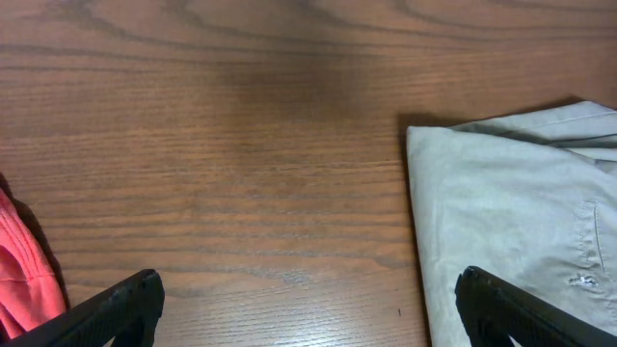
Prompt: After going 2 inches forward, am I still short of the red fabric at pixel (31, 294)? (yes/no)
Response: Yes.

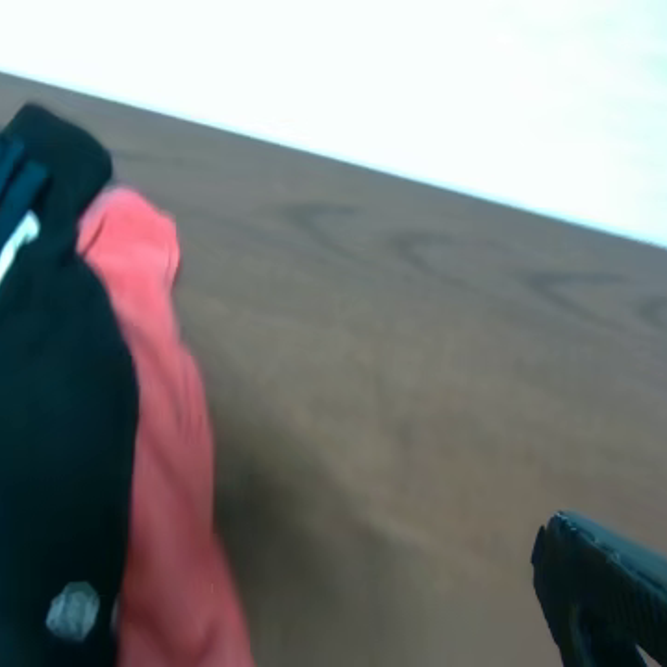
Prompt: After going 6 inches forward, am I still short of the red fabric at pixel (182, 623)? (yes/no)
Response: No.

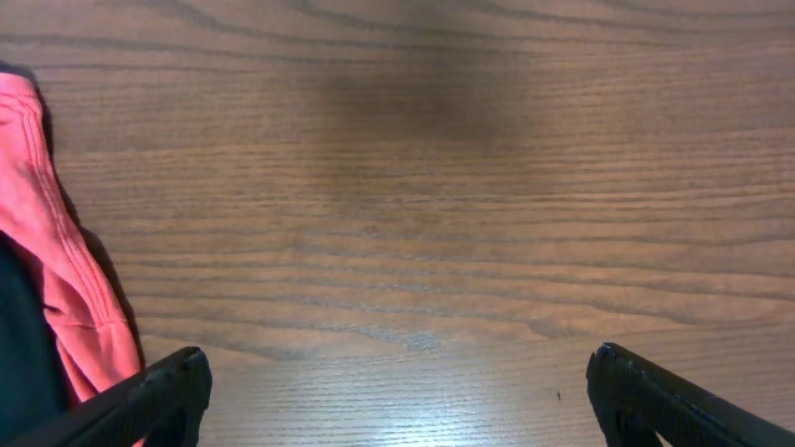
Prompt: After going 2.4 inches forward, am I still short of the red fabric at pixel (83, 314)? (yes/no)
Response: Yes.

